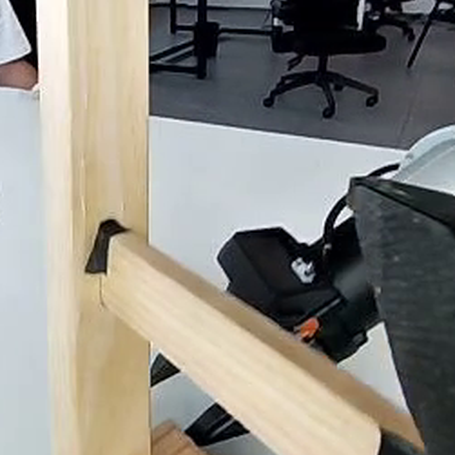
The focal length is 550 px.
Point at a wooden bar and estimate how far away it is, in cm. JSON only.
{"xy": [321, 421], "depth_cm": 13.9}
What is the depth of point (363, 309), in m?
0.249
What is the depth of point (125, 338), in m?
0.196
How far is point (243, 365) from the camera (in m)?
0.152
